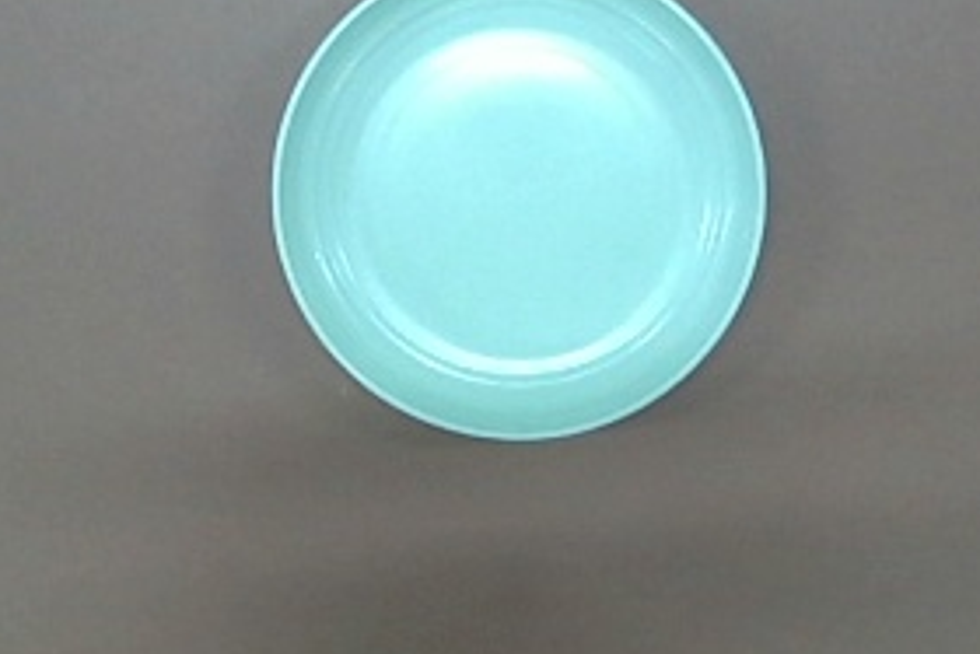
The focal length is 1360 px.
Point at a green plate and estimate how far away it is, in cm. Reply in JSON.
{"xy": [519, 190], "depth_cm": 56.1}
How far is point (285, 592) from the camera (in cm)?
59.4
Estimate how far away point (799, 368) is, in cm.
57.5
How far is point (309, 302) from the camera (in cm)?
55.2
